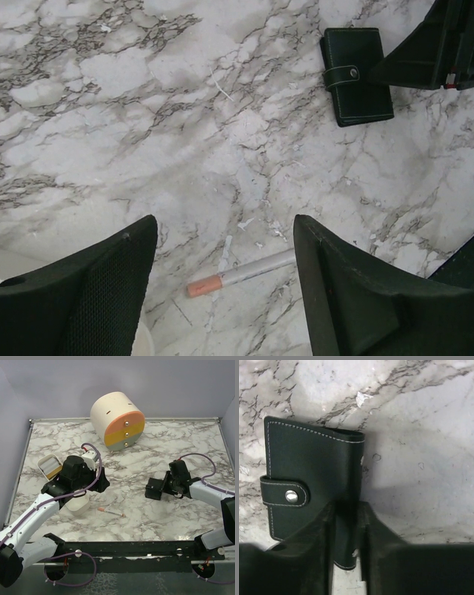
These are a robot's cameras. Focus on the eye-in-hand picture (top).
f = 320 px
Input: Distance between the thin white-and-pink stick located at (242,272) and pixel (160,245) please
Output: around 8.0 centimetres
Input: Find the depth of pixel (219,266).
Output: around 30.4 centimetres
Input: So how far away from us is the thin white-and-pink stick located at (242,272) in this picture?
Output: around 30.2 centimetres
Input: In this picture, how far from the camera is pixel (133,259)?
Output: around 11.3 centimetres
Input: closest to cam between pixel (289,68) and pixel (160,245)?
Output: pixel (160,245)
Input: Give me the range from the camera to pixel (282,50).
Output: around 34.9 centimetres
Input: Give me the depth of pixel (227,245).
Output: around 30.8 centimetres
